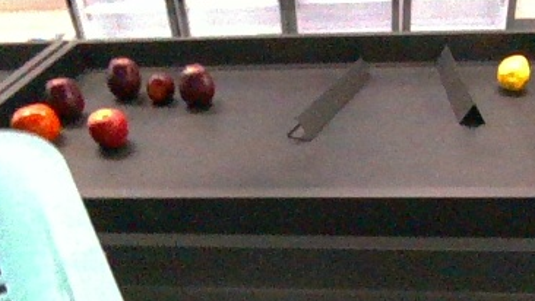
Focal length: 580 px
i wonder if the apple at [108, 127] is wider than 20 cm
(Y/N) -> N
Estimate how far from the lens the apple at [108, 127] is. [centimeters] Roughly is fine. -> 109
